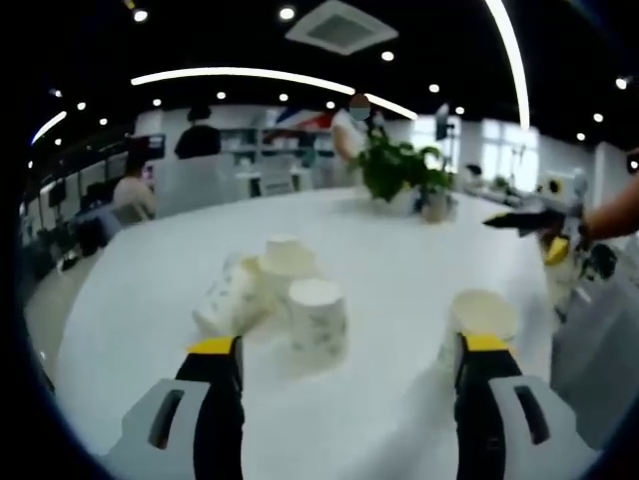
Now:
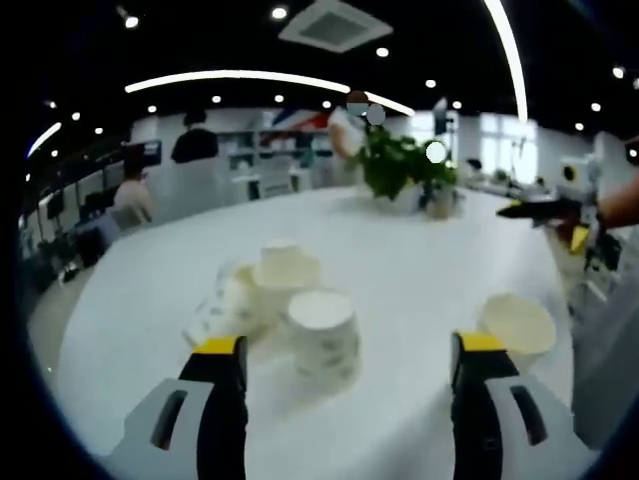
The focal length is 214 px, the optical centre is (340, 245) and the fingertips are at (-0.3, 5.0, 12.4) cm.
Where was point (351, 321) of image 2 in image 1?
[341, 304]
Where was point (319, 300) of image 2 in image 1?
[316, 286]
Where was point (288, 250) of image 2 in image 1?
[289, 244]
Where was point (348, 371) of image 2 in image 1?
[337, 349]
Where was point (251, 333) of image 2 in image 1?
[252, 318]
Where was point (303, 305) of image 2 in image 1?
[301, 289]
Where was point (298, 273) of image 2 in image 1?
[298, 263]
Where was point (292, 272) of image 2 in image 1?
[293, 262]
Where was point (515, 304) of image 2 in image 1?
[485, 300]
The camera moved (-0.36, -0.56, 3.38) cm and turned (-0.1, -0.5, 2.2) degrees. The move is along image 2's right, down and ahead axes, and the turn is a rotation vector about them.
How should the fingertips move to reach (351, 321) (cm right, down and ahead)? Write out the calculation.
Match in image 1: (341, 304)
Lens distortion: too large to triangulate
Depth ≈ 14.9 cm
Right of the camera ≈ 0.8 cm
Down from the camera ≈ 5.5 cm
Offset = (right, down, depth) - fingertips = (0.8, 5.5, 14.9) - (-0.3, 5.0, 12.4) = (1.1, 0.5, 2.5) cm
Would closing now pinch that exact spot? no
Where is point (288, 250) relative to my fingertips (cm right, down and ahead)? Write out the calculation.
Match in image 1: (289, 244)
Lens distortion: small
Without the rotation = (289, 244) rotated by (0.1, 0.5, -2.2) degrees = (291, 246)
Shift in y = 246 - 250 = -4 px, too small to triangulate
Depth ≈ 26.1 cm
Right of the camera ≈ -6.5 cm
Down from the camera ≈ 0.6 cm
Offset = (right, down, depth) - fingertips = (-6.5, 0.6, 26.1) - (-0.3, 5.0, 12.4) = (-6.2, -4.4, 13.7) cm
Would closing now pinch that exact spot? no
